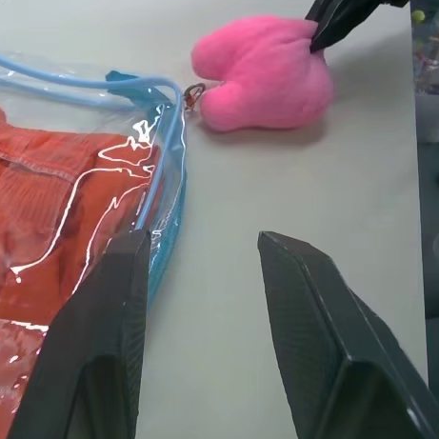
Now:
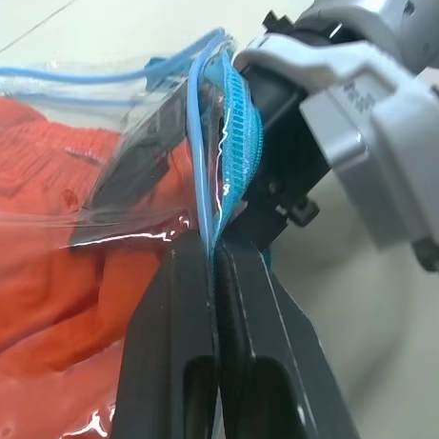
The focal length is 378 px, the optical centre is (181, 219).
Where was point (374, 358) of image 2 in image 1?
[324, 188]
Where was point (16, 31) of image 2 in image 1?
out of view
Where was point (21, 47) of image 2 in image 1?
out of view
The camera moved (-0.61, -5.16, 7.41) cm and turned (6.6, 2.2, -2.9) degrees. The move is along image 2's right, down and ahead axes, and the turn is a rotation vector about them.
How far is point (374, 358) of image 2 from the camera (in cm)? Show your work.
In image 1: (324, 188)
Lens distortion: small
With the camera's turn undone = (324, 188) rotated by (-6.6, -2.2, 2.9) degrees = (308, 239)
Shift in y = 239 − 358 = -119 px
Pixels from centre = 239 − 219 = 20 px
Depth = (focal length × move down − pixels from centre × move ahead) ÷ shift = (378 × (-5.16) − 20 × 7.41) ÷ (-119) = (-1950.48 − 148.2) ÷ (-119) = -2098.68 ÷ (-119) = 17.6 cm
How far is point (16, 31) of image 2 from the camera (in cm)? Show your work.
In image 1: out of view, so can't triangulate
Depth ≈ 39.7 cm
